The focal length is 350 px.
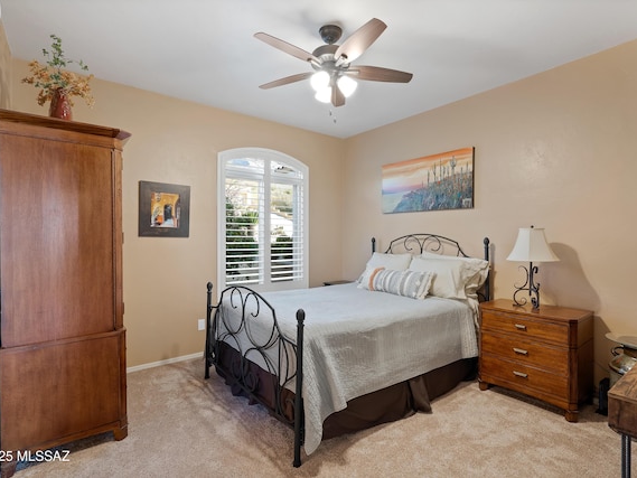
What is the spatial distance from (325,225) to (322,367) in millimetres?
3109

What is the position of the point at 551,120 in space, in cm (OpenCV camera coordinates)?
(208, -106, 309)

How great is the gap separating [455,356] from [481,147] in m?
2.13

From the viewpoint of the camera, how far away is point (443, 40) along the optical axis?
2646mm

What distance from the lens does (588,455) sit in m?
2.10

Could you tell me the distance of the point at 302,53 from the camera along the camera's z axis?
7.47 feet

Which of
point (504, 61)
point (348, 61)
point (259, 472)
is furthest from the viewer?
point (504, 61)

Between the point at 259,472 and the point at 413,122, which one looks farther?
the point at 413,122

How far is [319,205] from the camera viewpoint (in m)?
5.10

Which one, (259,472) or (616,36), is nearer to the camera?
(259,472)

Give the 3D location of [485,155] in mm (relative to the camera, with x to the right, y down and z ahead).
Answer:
(1730, -870, 3604)

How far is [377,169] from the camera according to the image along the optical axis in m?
4.80

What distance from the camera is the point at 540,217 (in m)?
3.17

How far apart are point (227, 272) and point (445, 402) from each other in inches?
107

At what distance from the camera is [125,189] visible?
358cm

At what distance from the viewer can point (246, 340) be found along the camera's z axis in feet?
9.10

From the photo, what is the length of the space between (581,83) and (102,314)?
13.4ft

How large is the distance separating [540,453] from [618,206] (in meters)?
1.95

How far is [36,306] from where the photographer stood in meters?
2.16

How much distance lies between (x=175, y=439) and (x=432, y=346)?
1.98m

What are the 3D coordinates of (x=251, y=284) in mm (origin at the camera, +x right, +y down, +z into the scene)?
(-830, 570, 4438)

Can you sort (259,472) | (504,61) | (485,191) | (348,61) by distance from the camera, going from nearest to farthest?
(259,472), (348,61), (504,61), (485,191)
